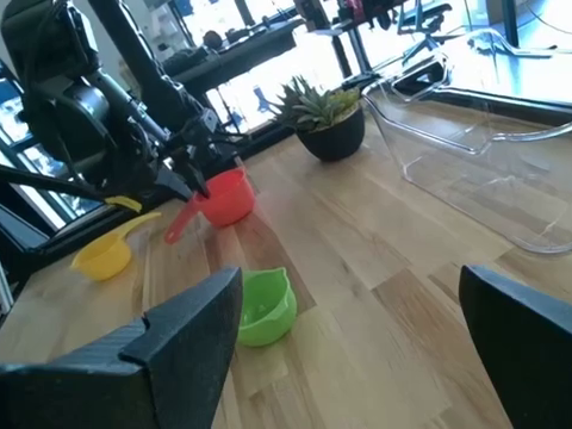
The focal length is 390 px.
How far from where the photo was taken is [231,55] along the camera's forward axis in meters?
1.334

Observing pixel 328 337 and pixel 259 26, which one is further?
pixel 259 26

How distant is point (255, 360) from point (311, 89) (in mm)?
363

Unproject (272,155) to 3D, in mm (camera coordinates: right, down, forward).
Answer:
(-22, -106, 701)

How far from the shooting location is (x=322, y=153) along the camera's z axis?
55.4cm

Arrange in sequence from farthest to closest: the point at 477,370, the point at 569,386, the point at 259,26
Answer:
the point at 259,26
the point at 477,370
the point at 569,386

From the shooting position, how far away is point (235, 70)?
1.365 meters

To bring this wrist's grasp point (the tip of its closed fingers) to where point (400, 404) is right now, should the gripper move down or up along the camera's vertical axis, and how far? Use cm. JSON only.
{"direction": "down", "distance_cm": 9.9}

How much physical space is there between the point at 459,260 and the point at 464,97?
13.16 inches

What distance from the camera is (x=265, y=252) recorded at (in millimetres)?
445

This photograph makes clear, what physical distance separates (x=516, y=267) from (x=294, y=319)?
0.597ft

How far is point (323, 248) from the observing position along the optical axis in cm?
40.3

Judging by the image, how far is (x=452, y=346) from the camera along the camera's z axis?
0.815 feet

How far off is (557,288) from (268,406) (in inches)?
8.50

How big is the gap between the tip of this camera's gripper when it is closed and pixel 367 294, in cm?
22.4

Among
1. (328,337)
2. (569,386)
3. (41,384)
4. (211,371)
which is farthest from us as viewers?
(328,337)

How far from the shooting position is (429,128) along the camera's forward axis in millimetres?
524

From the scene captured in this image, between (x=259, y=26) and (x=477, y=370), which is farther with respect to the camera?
(x=259, y=26)

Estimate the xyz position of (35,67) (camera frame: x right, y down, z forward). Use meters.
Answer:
(-0.246, -0.145, 0.400)

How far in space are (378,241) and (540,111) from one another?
247mm

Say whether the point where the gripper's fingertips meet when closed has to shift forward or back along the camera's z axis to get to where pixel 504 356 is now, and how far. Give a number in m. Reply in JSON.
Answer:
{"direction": "back", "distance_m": 0.027}

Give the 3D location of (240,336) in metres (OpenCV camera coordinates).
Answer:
(-0.036, 0.098, 0.314)

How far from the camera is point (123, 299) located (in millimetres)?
496

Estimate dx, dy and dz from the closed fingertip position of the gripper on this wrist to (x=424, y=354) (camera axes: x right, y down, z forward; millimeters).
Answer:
(74, 75, 145)

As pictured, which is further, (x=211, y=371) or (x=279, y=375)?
(x=279, y=375)

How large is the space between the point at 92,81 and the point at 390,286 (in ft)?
1.240

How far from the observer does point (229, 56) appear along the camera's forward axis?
4.373 feet
